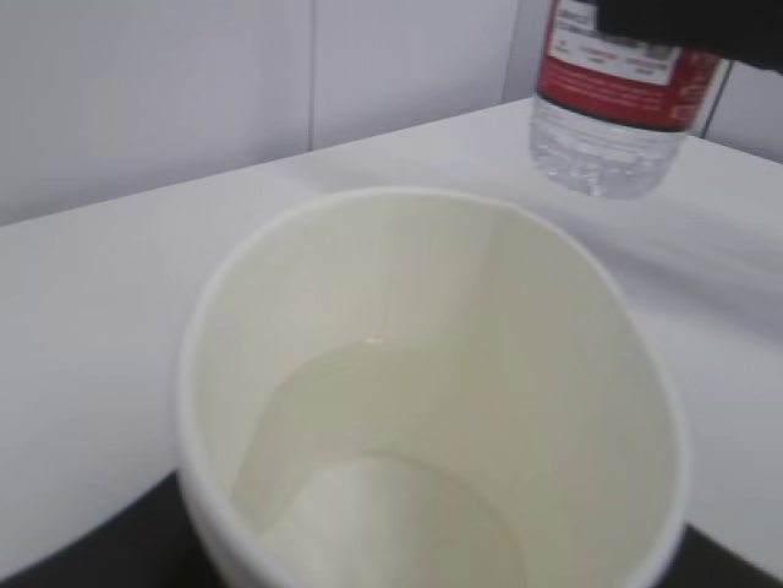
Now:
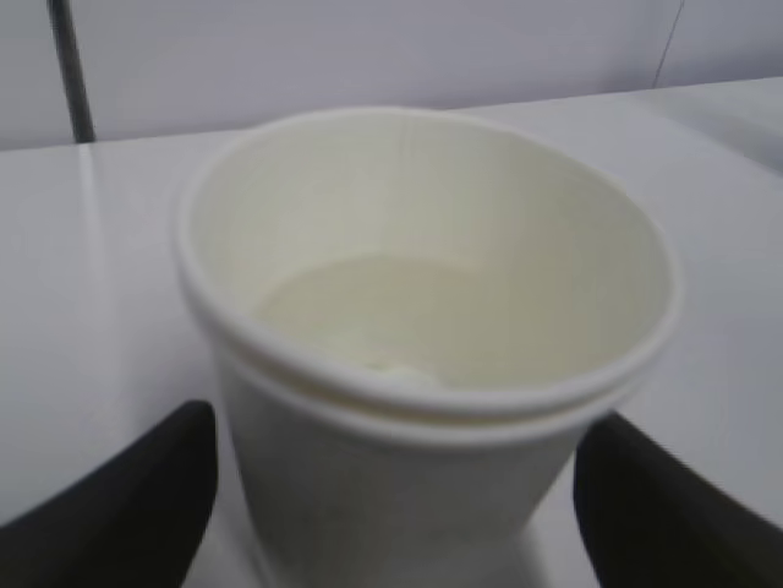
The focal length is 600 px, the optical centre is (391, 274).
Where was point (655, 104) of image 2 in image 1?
[299, 174]
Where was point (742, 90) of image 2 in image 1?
[389, 145]
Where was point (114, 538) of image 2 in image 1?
on the gripper
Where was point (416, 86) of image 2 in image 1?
[7, 192]
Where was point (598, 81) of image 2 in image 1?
[248, 153]
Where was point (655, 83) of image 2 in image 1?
[312, 147]
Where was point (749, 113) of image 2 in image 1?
[389, 171]
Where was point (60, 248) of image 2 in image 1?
out of view
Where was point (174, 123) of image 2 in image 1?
out of view
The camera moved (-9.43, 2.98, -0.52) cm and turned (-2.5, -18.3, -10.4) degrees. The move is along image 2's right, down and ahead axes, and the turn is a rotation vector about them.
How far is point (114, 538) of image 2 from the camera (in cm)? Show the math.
Same point in image 1: it moves with the camera, so can't triangulate
Depth by eye ≈ 7.8 cm
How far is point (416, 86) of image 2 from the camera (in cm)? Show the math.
Same point in image 1: (7, 192)
Lens distortion: small
Without the rotation = (7, 192) rotated by (2.5, 18.3, 10.4) degrees = (255, 133)
Shift in x = 255 − 416 = -161 px
Pixels from centre = 255 − 391 = -136 px
Depth = (focal length × move right − pixels from centre × move ahead) / shift = (600 × (-9.43) − (-136) × (-0.52)) / (-161) = (-5658 − 70.72) / (-161) = -5728.72 / (-161) = 35.6 cm
